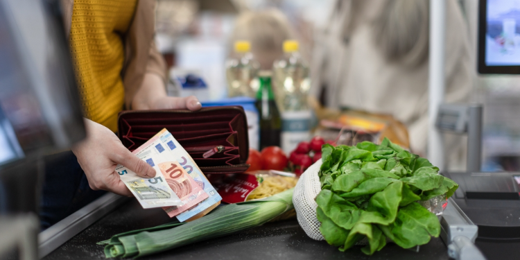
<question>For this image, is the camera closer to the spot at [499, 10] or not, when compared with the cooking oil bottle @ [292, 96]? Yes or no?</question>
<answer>yes</answer>
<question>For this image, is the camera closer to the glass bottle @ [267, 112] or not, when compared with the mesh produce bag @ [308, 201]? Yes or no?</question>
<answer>no</answer>
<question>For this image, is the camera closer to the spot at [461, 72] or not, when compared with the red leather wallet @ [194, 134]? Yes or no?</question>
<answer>no</answer>
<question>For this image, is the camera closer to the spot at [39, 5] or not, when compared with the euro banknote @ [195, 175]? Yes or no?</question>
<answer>yes</answer>
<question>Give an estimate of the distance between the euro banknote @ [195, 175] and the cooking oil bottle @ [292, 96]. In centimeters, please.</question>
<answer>49.8 cm</answer>
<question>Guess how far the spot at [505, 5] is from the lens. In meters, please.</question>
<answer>0.856 m</answer>
